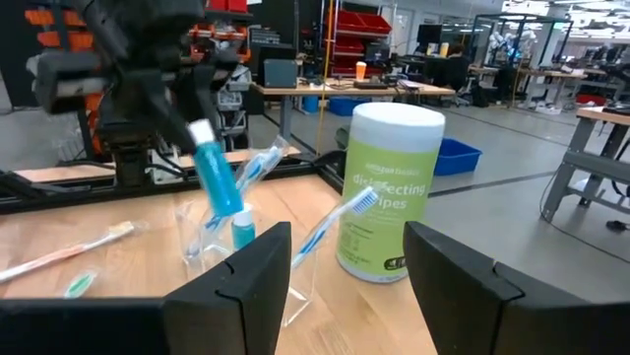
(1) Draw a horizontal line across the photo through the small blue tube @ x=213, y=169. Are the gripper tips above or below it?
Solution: below
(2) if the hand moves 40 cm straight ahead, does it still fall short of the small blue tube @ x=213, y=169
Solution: no
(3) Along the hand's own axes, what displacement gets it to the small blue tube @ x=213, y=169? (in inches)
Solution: left by 4.2 in; down by 1.5 in; forward by 7.0 in
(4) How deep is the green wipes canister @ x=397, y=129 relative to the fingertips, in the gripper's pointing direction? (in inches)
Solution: about 9.0 in
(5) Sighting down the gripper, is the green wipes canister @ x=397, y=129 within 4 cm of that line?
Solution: no
